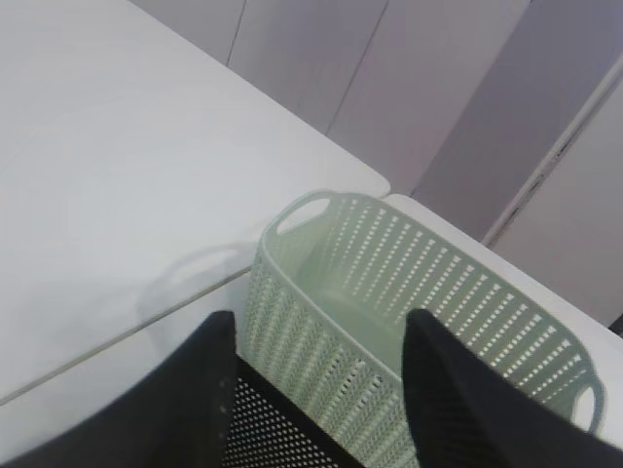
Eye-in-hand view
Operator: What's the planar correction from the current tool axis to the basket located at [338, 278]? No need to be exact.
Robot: 2 cm right / 12 cm down.
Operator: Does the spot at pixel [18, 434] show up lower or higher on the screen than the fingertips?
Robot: Lower.
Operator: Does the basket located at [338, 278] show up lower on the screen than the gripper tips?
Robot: No.
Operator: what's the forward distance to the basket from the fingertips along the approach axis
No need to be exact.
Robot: 26 cm.
